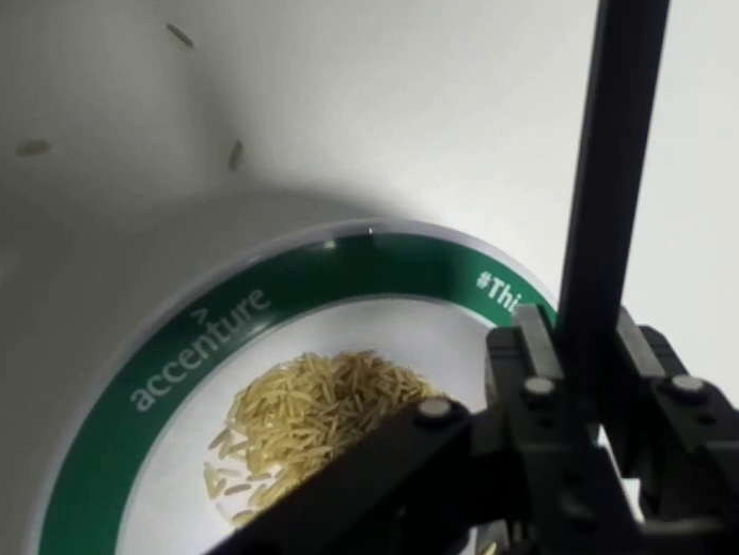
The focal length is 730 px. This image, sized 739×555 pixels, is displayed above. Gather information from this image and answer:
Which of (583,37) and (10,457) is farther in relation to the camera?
(583,37)

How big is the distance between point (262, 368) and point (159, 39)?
9.7 cm

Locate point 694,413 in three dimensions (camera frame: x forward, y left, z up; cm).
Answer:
(11.6, -5.3, -2.2)

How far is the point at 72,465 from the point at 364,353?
9.5 cm

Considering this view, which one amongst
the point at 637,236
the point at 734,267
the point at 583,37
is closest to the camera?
the point at 583,37

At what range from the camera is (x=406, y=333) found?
0.229 m

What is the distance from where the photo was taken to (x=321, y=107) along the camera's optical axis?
0.733ft

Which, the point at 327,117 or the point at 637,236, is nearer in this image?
the point at 327,117

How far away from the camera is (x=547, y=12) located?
24.9 centimetres

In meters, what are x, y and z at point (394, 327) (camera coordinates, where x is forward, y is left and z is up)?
(0.230, -0.008, -0.016)

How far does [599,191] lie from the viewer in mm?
136

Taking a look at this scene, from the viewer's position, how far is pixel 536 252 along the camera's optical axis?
26.7cm

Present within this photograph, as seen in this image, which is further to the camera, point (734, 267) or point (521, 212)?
point (734, 267)

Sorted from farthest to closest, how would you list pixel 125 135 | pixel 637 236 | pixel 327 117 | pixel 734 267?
1. pixel 734 267
2. pixel 637 236
3. pixel 327 117
4. pixel 125 135

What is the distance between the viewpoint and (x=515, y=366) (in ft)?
0.458

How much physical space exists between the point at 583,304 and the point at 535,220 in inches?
4.87

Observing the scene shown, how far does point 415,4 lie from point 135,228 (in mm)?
109

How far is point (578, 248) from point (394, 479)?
6.3 cm

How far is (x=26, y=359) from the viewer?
20.4 cm

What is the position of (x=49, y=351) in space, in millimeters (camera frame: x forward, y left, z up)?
(206, 86, -20)

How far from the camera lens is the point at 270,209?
223 mm

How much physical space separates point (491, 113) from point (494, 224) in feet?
0.126

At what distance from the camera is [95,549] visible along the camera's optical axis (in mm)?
172
